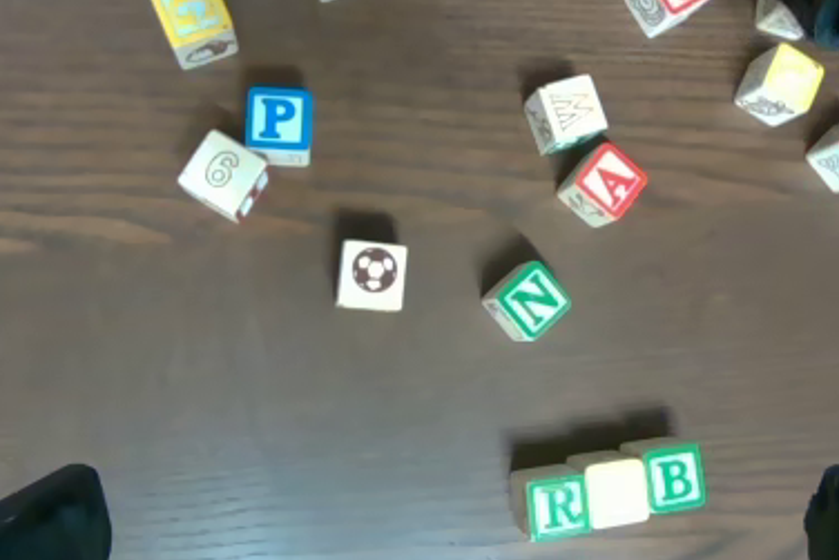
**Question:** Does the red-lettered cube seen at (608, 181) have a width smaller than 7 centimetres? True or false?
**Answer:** true

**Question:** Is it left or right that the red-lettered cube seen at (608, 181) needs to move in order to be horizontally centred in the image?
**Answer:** left

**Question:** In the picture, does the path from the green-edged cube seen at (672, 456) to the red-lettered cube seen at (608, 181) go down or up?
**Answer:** up

